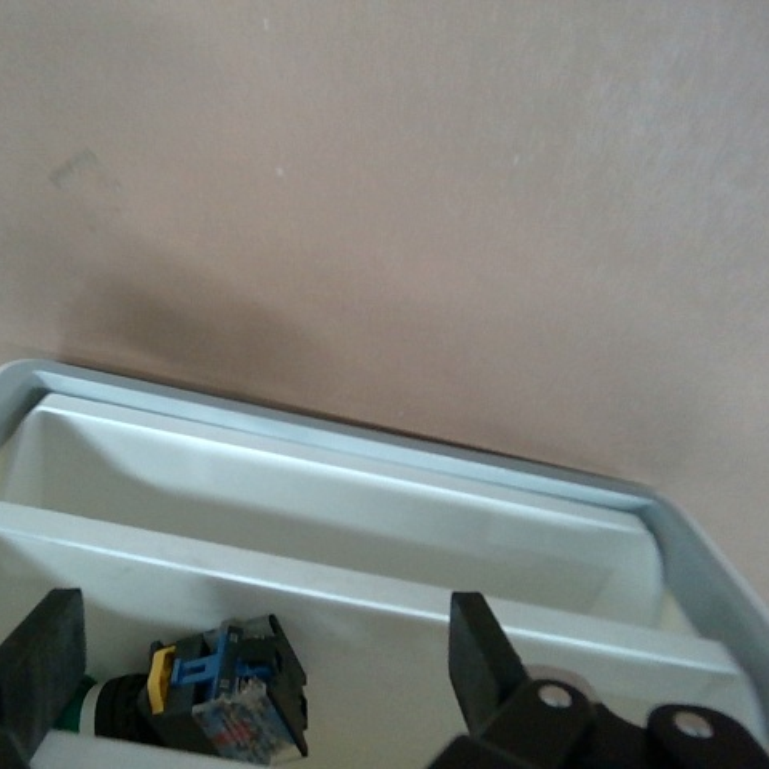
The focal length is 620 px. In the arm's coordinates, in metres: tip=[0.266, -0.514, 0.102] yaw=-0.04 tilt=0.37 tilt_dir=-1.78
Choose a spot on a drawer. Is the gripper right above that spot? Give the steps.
Drawer: at (318, 479)
Going straight down, the gripper lands at: (274, 577)
Offset right in the image ≈ 0.009 m
Offset up in the image ≈ -0.010 m (measured in the arm's xy plane; from this camera angle, the point appears above the landing spot)
Image right, in the arm's axes = (cos(yaw), sin(yaw)) = (cos(-0.04), sin(-0.04)) = (0.999, -0.040)
Image up, in the arm's axes = (-sin(yaw), cos(yaw)) = (0.040, 0.999)
Move = offset right × image right + offset up × image up = 0.009 × (0.999, -0.040) + (-0.010) × (0.040, 0.999) = (0.009, -0.010) m
Goal = tip + move = (0.266, -0.514) + (0.009, -0.010) = (0.275, -0.524) m
Distance to move = √(0.009² + (-0.010)²) = 0.013 m
Lined up (within 0.02 m)? 0.013 < 0.02, so yes
